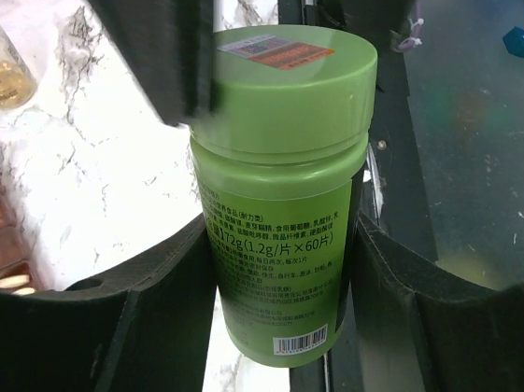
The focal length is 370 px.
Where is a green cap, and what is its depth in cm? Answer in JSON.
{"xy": [295, 100], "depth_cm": 7.3}
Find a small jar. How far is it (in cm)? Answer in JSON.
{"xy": [17, 83], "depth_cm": 30.3}
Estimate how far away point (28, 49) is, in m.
0.340
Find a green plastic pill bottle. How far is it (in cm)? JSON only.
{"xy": [278, 153], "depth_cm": 7.9}
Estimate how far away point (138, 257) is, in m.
0.095
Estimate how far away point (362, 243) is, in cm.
11.0
